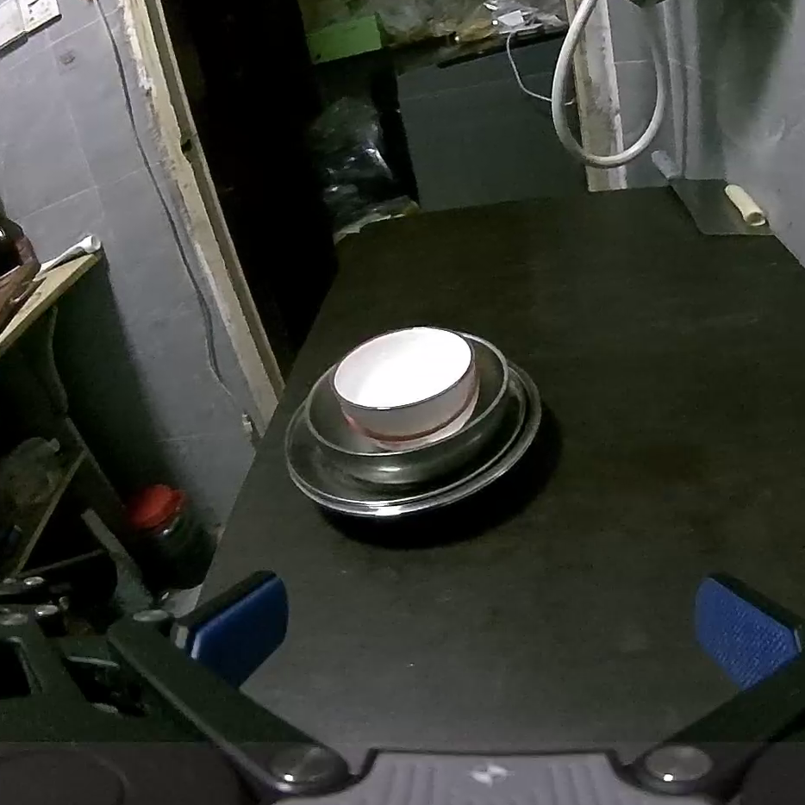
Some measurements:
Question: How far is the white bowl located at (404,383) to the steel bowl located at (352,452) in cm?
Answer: 5.2

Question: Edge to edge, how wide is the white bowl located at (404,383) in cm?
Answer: 8.3

